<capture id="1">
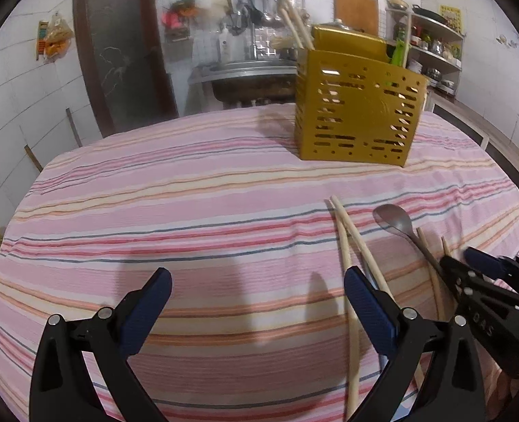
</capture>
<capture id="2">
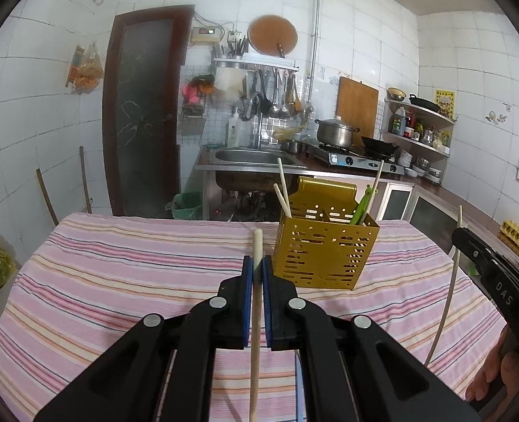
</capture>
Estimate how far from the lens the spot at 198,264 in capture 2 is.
About 35.5 cm
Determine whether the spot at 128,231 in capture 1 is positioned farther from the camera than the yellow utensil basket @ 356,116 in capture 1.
Nope
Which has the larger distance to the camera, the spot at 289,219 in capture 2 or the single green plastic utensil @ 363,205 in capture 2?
The single green plastic utensil @ 363,205 in capture 2
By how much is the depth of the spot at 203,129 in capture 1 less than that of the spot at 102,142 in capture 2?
95.4 cm
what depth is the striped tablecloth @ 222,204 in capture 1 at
About 19.1 cm
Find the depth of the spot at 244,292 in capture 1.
About 13.5 cm
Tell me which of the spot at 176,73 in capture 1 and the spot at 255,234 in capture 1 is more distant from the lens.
The spot at 176,73 in capture 1
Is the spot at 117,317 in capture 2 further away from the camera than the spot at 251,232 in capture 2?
Nope
